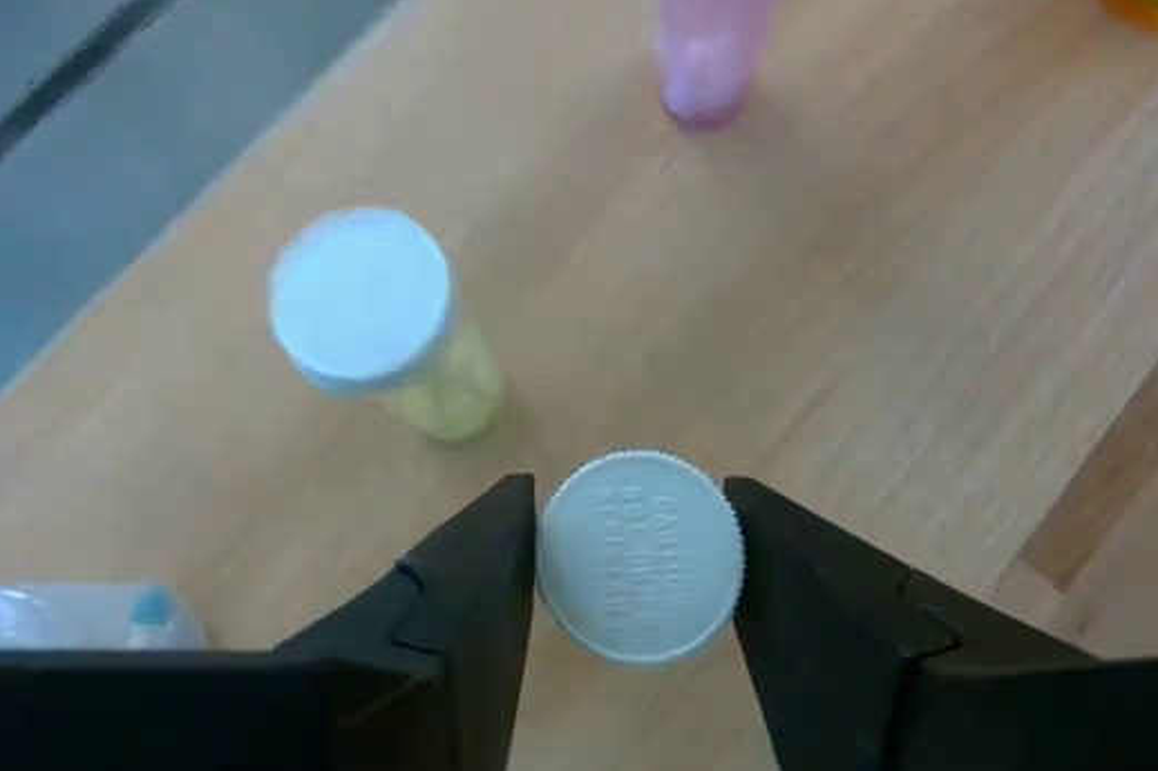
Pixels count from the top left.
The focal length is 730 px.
Given a maximum jaw aperture of 1 cm, is the white cap at column 642, row 539 too wide to be grasped between the jaws? Reply YES or NO.
Answer: YES
Depth relative to the camera, the white cap at column 642, row 539 vs the pink bottle: closer or farther?
Answer: Closer
If the white cap at column 642, row 539 were slid to the pink bottle, which way would it move in the image, down or up?
Answer: Up
